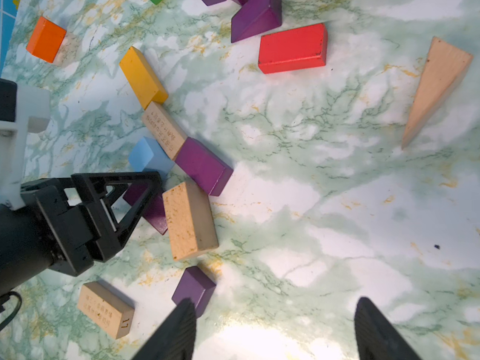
<question>If the image's left-right axis were kept as is, which side of the tan wedge would the purple cube @ (194, 286) be on: right or left?</question>
<answer>left</answer>
<question>The arm nudges the purple cube @ (194, 286) directly toward the tan wedge. In which image direction does the purple cube @ (194, 286) move, left or right?</question>
<answer>right</answer>
<question>Suppose this picture is shown in an ordinary, unmirrored preview. Does the plain tan block @ (190, 220) appear on the left or right side of the red block @ (292, 49)?</question>
<answer>left</answer>
<question>With image rows numbered from the top starting at zero, is the row number of the plain tan block @ (190, 220) larger than that of the purple cube @ (194, 286)?</question>
<answer>no</answer>
<question>If the camera wanted to lean toward the purple brick @ (153, 207), which way would it lean, left or right?</question>
<answer>left</answer>
